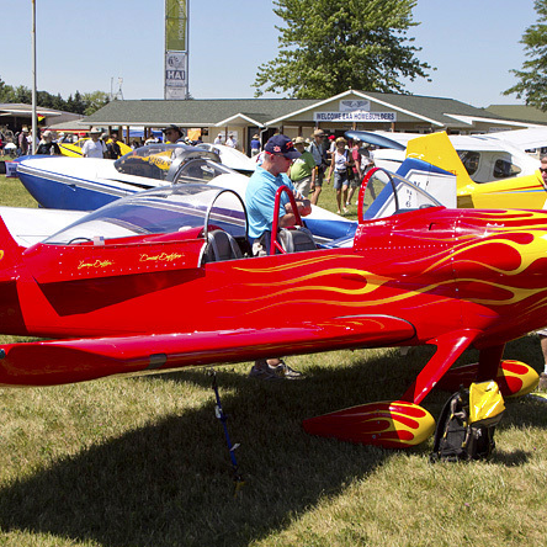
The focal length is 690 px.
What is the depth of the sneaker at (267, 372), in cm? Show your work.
Opposite edges: (249, 373), (282, 376)
True size parallel to the image plane ≈ 30.2 cm
Apparent size = √((282 - 249)² + (376 - 373)²) = 33 px
Distance = focal length · true size / apparent size = 690 · 30.2 / 33 = 631.5 cm
